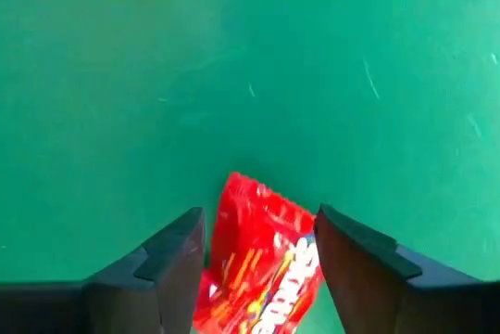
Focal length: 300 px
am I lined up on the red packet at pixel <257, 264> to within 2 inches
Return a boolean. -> True
